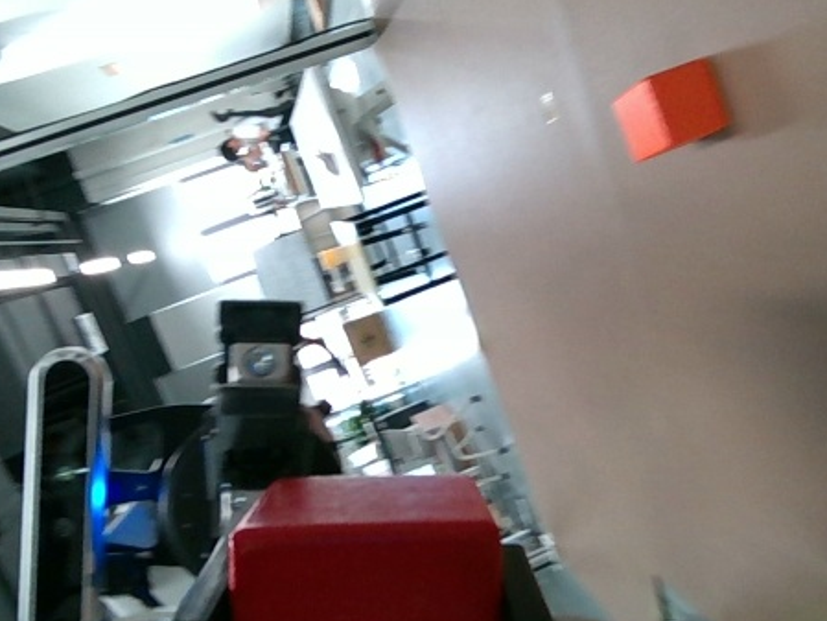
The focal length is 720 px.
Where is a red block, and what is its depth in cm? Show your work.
Position in the image: (669, 109)
Edge pixels: (622, 127), (718, 91)
Size in the image = sqrt((718 - 622)^2 + (127 - 91)^2) = 103 px
Actual size: about 6.9 cm
Depth = focal length * actual size / size in the image = 720 * 6.9 / 103 = 48.2 cm
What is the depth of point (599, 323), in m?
0.832
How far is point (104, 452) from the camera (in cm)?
30.0
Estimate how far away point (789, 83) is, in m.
0.418
